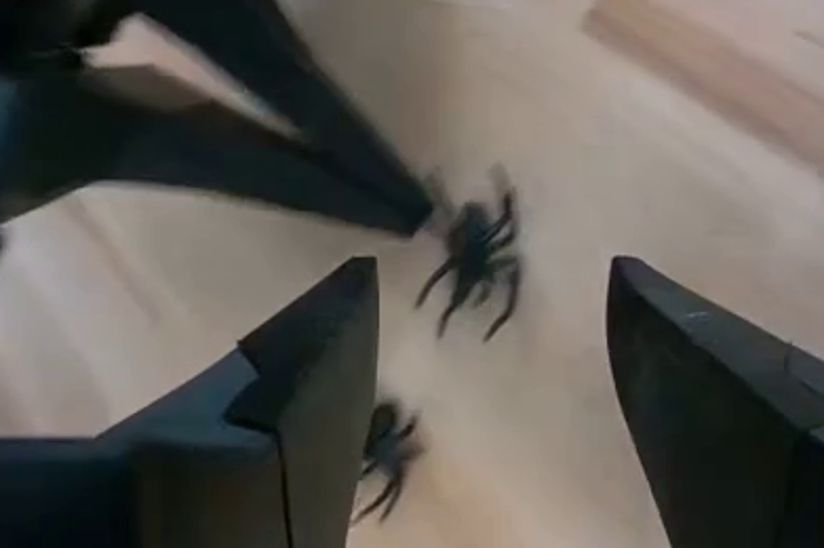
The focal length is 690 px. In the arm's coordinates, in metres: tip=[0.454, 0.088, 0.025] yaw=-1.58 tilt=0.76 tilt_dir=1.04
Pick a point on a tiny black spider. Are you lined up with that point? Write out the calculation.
Tiny black spider: at (393, 449)
Spot straight below the gripper: (588, 284)
Error right in the picture: about -0.048 m
Error up in the picture: about -0.042 m
Picture right, in the arm's axes = (cos(yaw), sin(yaw)) = (cos(-1.58), sin(-1.58)) = (-0.009, -1.000)
Picture up, in the arm's axes = (-sin(yaw), cos(yaw)) = (1.000, -0.009)
Move = error right * picture right + error up * picture up = -0.048 * (-0.009, -1.000) + (-0.042) * (1.000, -0.009) = (-0.042, 0.048) m
Target = tip + move = (0.454, 0.088) + (-0.042, 0.048) = (0.412, 0.136) m
Length of the move = sqrt((-0.042)^2 + 0.048^2) = 0.064 m
Lined up (within 0.02 m)? 0.064 >= 0.02, so no
